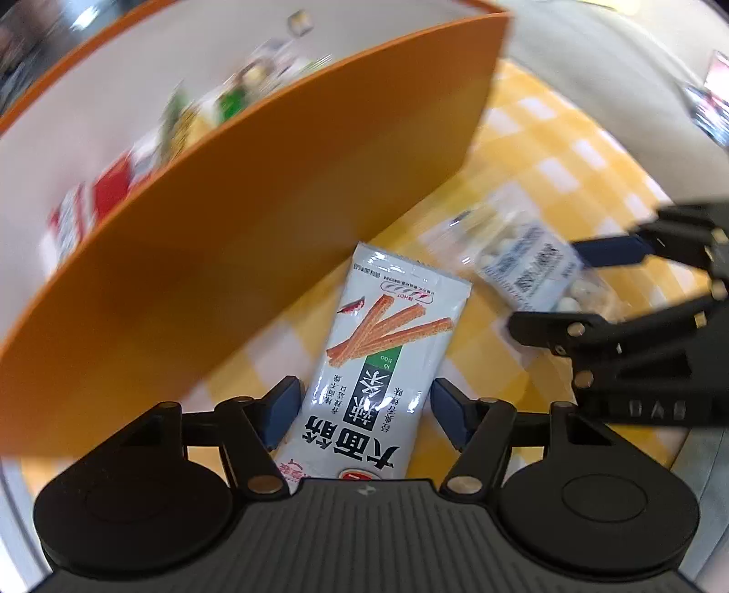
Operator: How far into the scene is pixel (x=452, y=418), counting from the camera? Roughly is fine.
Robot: 113 mm
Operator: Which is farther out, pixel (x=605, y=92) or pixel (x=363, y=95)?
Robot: Pixel (x=605, y=92)
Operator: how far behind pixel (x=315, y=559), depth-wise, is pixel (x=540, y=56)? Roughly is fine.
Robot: 297 mm
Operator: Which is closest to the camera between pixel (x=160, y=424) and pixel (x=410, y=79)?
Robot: Pixel (x=160, y=424)
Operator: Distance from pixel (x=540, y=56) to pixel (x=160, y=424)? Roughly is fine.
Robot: 557 mm
